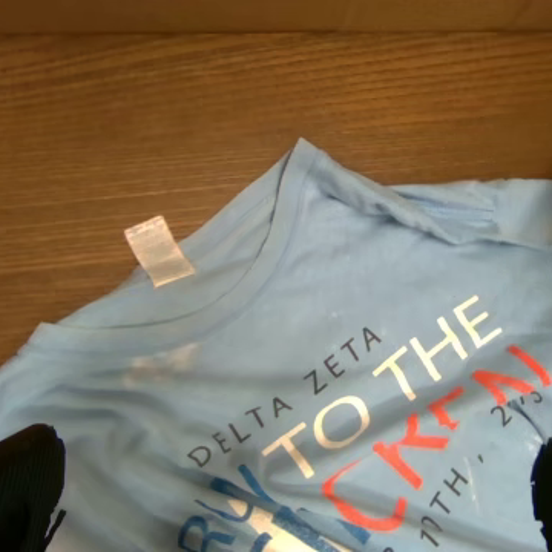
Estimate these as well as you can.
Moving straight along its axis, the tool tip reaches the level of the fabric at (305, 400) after 18.1 cm.
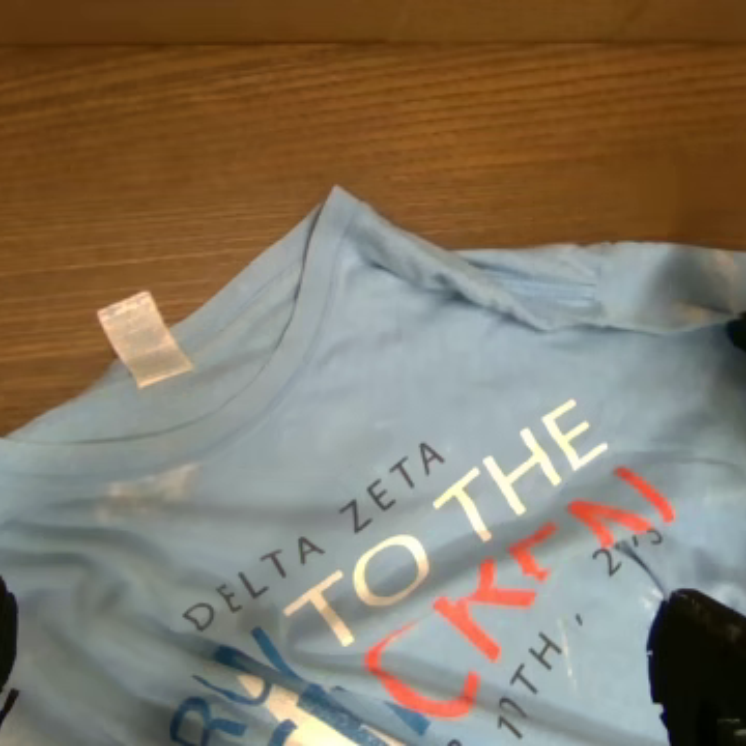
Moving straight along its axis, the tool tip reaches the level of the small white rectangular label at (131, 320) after 23.2 cm.
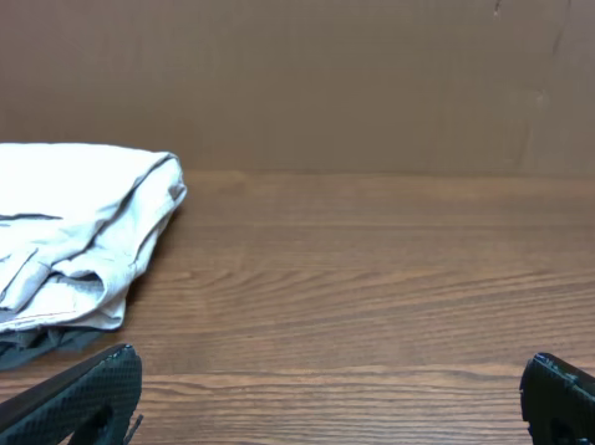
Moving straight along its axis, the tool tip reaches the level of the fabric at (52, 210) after 25.0 cm.
